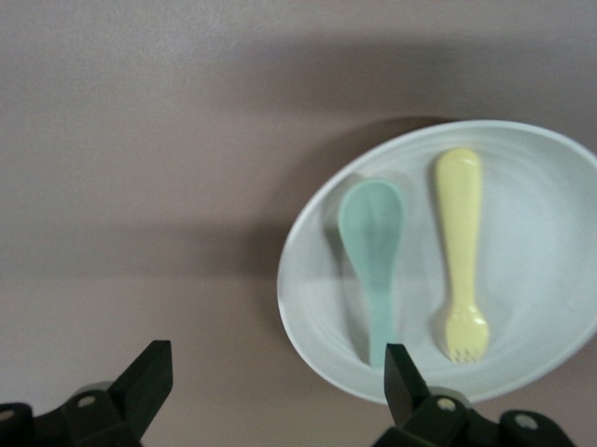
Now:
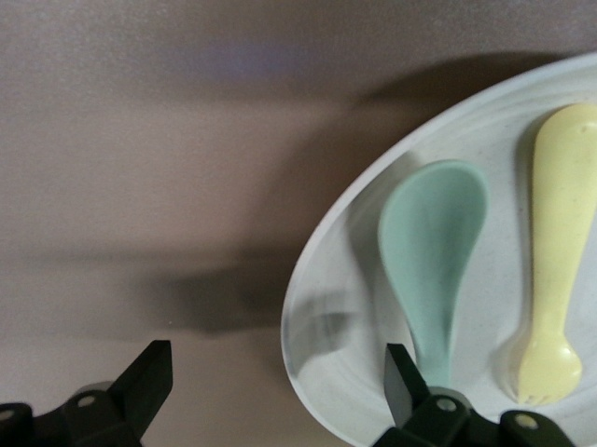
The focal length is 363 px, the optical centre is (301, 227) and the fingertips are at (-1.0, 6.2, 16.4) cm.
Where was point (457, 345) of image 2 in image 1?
[401, 311]
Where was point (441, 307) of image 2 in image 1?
[385, 278]
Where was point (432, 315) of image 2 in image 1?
[379, 283]
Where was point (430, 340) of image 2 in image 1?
[380, 303]
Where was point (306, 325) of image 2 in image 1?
[294, 285]
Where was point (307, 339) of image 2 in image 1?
[295, 295]
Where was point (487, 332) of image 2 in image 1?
[423, 301]
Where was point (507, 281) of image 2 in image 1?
[432, 262]
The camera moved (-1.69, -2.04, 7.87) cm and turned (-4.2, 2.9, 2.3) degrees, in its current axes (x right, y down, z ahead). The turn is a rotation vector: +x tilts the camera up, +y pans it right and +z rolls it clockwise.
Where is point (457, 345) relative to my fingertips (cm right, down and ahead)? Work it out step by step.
Same point in image 1: (401, 311)
Lens distortion: small
With the camera's turn undone = (401, 311) rotated by (4.2, -2.9, -2.3) degrees = (383, 279)
Parallax in x = 383 - 457 = -74 px
Pixels from centre = 383 - 301 = 82 px
Depth = (focal length * move right - pixels from centre * move ahead) / parallax = (363 * (-1.69) - 82 * 7.87) / (-74) = (-613.47 - 645.34) / (-74) = -1258.81 / (-74) = 17.0 cm
Right of the camera = (x - centre x) * depth / focal length = (457 - 301) * 17.0 / 363 = 7.3 cm
Down from the camera = (y - centre y) * depth / focal length = (345 - 227) * 17.0 / 363 = 5.5 cm
From the fingertips = (right, down, depth) - fingertips = (7.3, 5.5, 17.0) - (-1.0, 6.2, 16.4) = (8.3, -0.7, 0.6) cm
Between the fingers? no
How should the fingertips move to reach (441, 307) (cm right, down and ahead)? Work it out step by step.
Same point in image 1: (385, 278)
Lens distortion: small
With the camera's turn undone = (385, 278) rotated by (4.2, -2.9, -2.3) degrees = (367, 248)
Parallax in x = 367 - 441 = -74 px
Pixels from centre = 367 - 301 = 66 px
Depth = (focal length * move right - pixels from centre * move ahead) / parallax = (363 * (-1.69) - 66 * 7.87) / (-74) = (-613.47 - 519.42) / (-74) = -1132.89 / (-74) = 15.3 cm
Right of the camera = (x - centre x) * depth / focal length = (441 - 301) * 15.3 / 363 = 5.9 cm
Down from the camera = (y - centre y) * depth / focal length = (307 - 227) * 15.3 / 363 = 3.4 cm
From the fingertips = (right, down, depth) - fingertips = (5.9, 3.4, 15.3) - (-1.0, 6.2, 16.4) = (6.9, -2.8, -1.1) cm
Between the fingers? no
